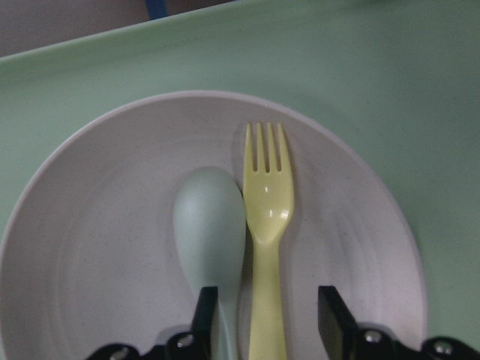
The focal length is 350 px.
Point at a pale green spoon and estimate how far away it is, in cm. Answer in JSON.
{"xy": [208, 210], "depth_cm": 16.5}
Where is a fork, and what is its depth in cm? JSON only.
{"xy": [267, 180], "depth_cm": 17.0}
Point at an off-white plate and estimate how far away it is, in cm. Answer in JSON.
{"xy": [92, 277], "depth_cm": 18.8}
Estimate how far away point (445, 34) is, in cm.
17.4
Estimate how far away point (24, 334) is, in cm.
17.5
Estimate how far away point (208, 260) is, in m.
0.165
